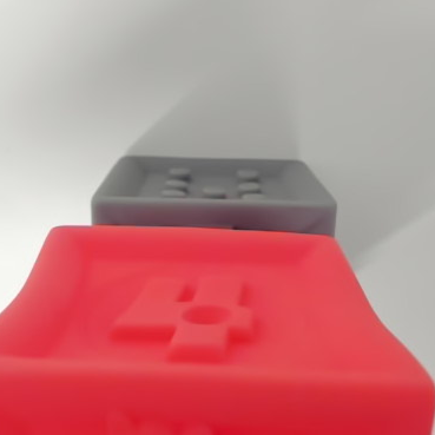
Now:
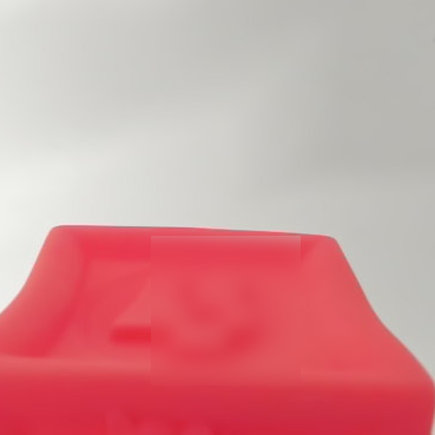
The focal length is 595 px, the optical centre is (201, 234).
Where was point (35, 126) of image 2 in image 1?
out of view
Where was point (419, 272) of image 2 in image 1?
out of view
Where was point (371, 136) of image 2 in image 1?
out of view
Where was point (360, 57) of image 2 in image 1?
out of view
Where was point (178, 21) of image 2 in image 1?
out of view
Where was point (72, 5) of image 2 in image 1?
out of view
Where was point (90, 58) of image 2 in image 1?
out of view
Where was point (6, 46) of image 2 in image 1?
out of view
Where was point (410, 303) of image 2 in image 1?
out of view
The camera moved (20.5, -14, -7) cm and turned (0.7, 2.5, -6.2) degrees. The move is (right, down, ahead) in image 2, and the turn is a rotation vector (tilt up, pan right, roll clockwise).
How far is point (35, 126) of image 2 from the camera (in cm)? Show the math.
Same point in image 1: out of view, so can't triangulate
Depth by eye ≈ 20.4 cm
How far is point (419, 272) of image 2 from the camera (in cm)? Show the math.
Same point in image 1: out of view, so can't triangulate
Depth by eye ≈ 21.8 cm
